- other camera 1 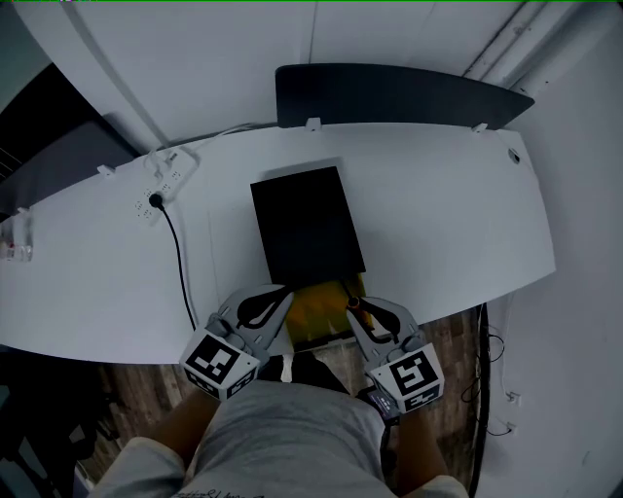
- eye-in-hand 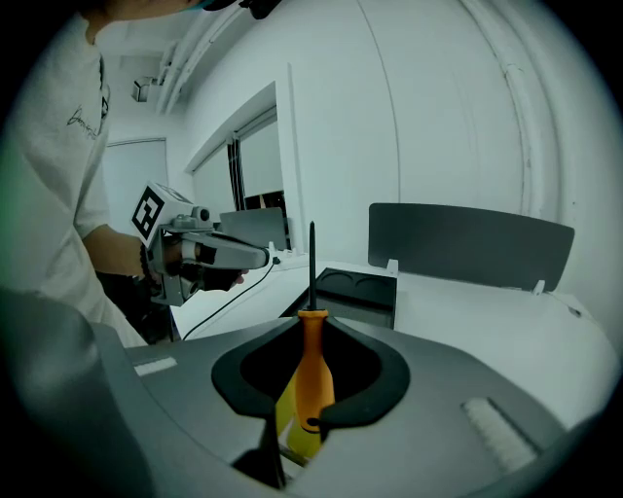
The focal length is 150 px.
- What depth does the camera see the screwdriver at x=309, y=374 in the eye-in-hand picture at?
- The screwdriver at x=309, y=374 in the eye-in-hand picture sits about 10.2 centimetres away.
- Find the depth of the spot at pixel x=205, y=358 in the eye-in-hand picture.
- Close to 4.4 centimetres.
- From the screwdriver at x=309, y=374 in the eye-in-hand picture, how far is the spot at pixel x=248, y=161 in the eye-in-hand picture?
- Estimated: 148.5 centimetres.
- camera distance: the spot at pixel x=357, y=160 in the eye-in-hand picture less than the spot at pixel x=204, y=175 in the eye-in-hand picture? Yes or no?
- Yes
